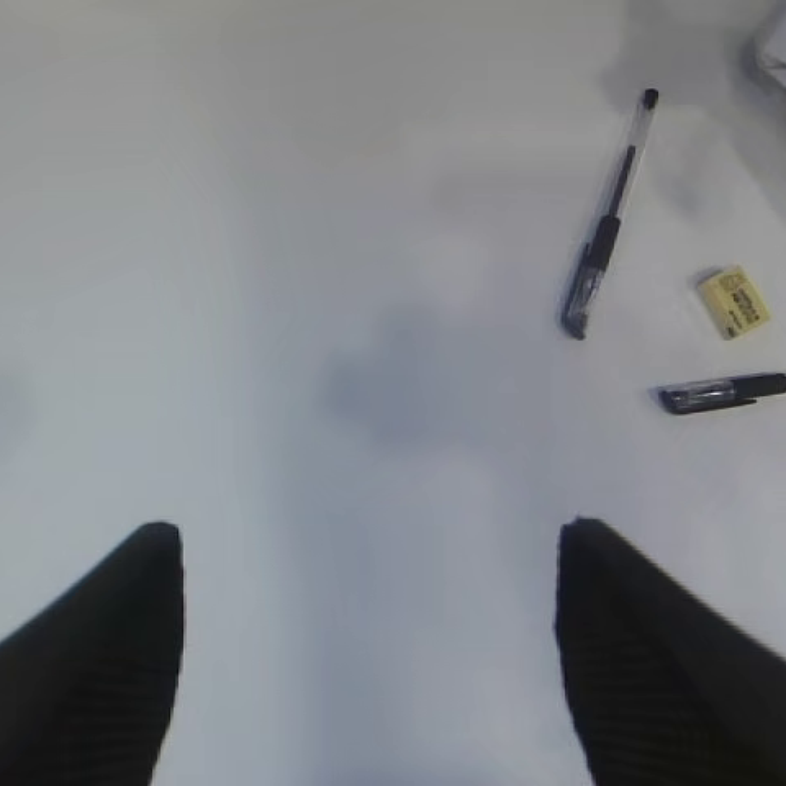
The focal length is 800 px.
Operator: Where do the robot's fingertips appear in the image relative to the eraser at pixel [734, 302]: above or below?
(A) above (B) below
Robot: (B)
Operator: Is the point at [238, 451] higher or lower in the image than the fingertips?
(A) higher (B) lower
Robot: (A)
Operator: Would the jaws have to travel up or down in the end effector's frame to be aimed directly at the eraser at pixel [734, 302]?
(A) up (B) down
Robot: (B)
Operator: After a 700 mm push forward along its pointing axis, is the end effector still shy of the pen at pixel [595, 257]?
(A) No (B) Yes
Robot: (A)
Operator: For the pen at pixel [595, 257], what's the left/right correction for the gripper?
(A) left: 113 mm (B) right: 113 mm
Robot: (B)
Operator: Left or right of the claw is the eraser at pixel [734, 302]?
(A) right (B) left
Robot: (A)
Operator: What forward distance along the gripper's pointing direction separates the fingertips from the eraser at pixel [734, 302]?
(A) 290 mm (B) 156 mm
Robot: (A)
